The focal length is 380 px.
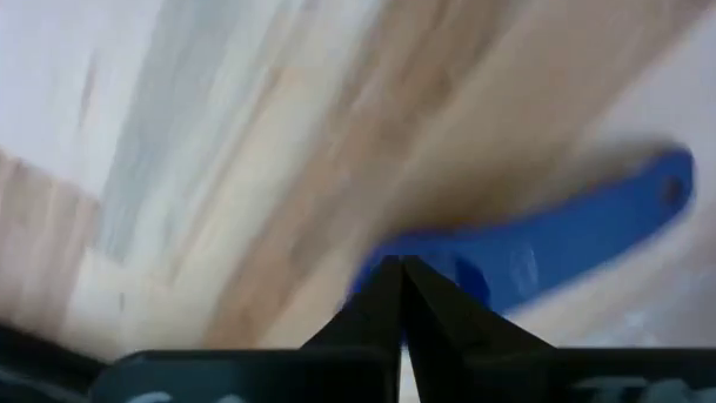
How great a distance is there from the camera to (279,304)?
6.87 inches

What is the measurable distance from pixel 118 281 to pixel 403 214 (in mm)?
134

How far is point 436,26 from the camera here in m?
0.112

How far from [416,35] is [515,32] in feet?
0.095

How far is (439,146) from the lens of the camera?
0.429 feet

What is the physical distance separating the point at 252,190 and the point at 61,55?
0.074 metres

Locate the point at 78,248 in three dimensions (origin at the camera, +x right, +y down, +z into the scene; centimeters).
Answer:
(-12.2, 2.0, 16.6)

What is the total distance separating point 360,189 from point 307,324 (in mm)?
78

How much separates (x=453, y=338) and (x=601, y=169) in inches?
4.07

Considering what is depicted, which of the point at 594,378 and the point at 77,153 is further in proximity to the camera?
the point at 77,153

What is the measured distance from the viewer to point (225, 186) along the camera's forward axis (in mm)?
145

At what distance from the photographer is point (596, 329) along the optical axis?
0.554 feet

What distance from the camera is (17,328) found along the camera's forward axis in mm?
196

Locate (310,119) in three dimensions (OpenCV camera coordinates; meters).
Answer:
(-0.016, -0.028, 0.129)

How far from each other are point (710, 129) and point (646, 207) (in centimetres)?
3.2

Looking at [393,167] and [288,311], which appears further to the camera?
[288,311]

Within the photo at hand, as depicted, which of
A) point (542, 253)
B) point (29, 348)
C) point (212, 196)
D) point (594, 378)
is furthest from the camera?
point (29, 348)

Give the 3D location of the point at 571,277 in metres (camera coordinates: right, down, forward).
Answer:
(0.072, 0.026, 0.127)

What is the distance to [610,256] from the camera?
0.416 ft

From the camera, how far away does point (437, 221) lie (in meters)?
0.146

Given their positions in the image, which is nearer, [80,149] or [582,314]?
[80,149]

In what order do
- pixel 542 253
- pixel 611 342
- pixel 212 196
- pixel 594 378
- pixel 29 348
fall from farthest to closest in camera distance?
pixel 29 348 > pixel 611 342 > pixel 212 196 > pixel 542 253 > pixel 594 378

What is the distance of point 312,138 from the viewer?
5.22 inches
